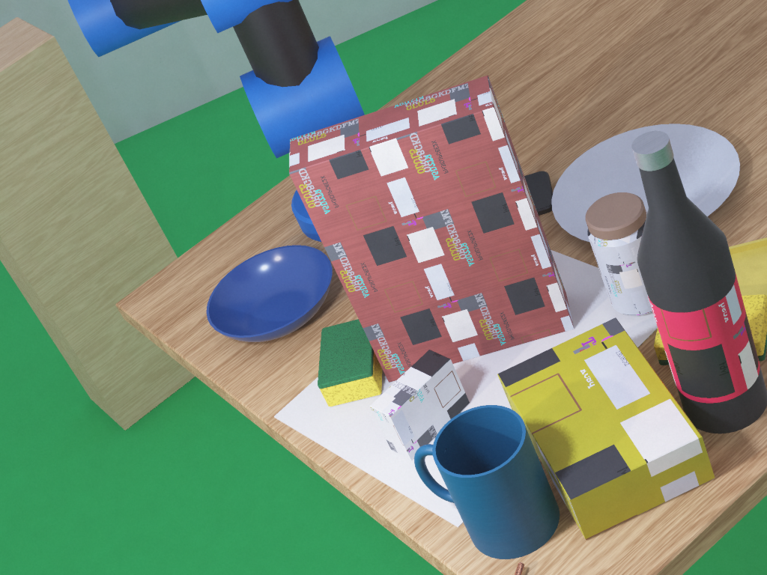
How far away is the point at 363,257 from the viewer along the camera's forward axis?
145.9cm

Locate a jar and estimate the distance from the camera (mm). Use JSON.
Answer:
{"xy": [619, 249], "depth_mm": 1447}

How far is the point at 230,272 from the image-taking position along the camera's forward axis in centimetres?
174.3

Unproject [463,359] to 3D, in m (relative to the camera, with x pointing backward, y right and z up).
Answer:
(-1.544, 0.081, -0.074)

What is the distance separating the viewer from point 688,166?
1.66 m

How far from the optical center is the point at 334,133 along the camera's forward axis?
1419mm

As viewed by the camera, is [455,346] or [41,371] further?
[41,371]

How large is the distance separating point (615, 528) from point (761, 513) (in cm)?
118.1

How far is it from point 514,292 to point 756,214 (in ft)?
0.91

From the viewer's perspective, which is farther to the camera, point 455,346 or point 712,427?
point 455,346

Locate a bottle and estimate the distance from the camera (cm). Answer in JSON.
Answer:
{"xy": [696, 299], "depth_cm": 125.6}

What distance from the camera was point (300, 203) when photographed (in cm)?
180.6

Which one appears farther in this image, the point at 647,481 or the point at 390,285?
the point at 390,285

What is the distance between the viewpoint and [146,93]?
4.02 meters

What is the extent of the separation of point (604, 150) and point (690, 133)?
0.321ft

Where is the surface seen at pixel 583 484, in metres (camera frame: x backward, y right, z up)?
(-1.291, 0.171, -0.167)

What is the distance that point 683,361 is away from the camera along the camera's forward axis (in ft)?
4.30

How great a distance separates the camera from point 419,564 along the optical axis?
2.58 m

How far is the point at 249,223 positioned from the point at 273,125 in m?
0.22
